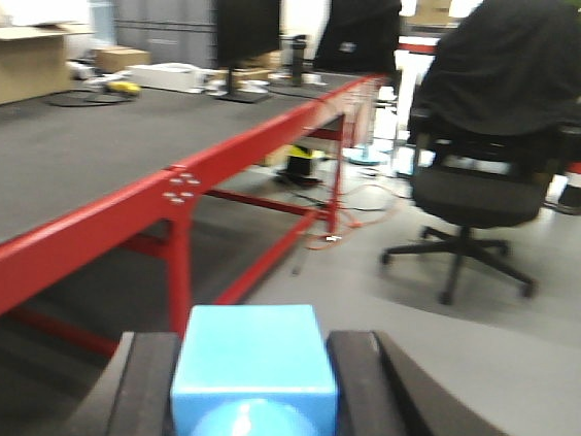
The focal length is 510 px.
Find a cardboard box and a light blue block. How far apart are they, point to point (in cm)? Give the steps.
Cardboard box: at (112, 59), depth ≈ 224.0 cm
Light blue block: at (254, 376), depth ≈ 9.2 cm
Offset in the image plane ≈ 98.2 cm
Depth offset = 224.0 − 9.2 = 214.8 cm
Straight-line distance = √(offset in the image plane² + depth offset²) = √(98.2² + 214.8²) = 236.2 cm
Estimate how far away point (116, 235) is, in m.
0.908
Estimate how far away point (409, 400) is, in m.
0.087
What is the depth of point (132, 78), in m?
2.067
